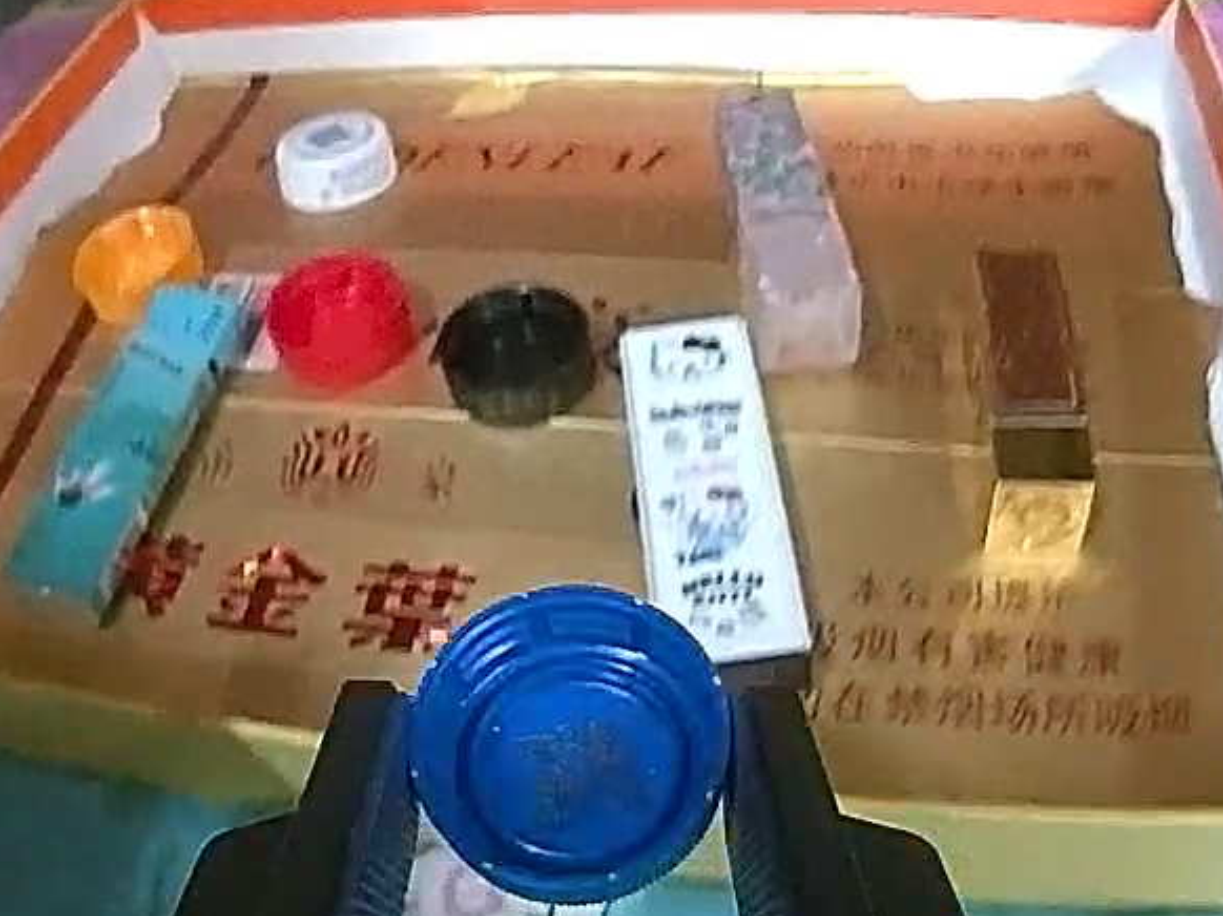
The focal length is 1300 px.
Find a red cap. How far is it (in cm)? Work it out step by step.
Position in the image: (341, 314)
Opposite edges: (272, 352), (410, 291)
Size in the image = sqrt((410 - 272)**2 + (352 - 291)**2) = 151 px
Physical size ~ 3.2 cm
Distance from the camera = focal length * physical size / size in the image = 1300 * 3.2 / 151 = 27.5 cm
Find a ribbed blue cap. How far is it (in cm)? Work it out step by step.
Position in the image: (574, 763)
Opposite edges: (457, 628), (684, 855)
Size in the image = sqrt((684 - 457)**2 + (855 - 628)**2) = 321 px
Physical size ~ 3.0 cm
Distance from the camera = focal length * physical size / size in the image = 1300 * 3.0 / 321 = 12.1 cm
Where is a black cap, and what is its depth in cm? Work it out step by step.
Position in the image: (511, 354)
Opposite edges: (438, 371), (593, 342)
Size in the image = sqrt((593 - 438)**2 + (371 - 342)**2) = 158 px
Physical size ~ 3.1 cm
Distance from the camera = focal length * physical size / size in the image = 1300 * 3.1 / 158 = 25.5 cm
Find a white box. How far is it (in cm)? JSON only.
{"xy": [711, 490], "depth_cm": 22.2}
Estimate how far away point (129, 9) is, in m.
0.362
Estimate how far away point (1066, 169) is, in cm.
29.4
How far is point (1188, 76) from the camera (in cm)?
28.8
